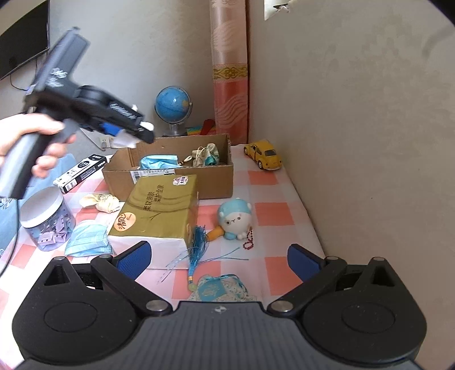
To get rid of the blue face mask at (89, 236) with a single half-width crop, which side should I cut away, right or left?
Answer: left
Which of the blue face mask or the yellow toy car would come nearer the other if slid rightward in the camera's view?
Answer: the blue face mask
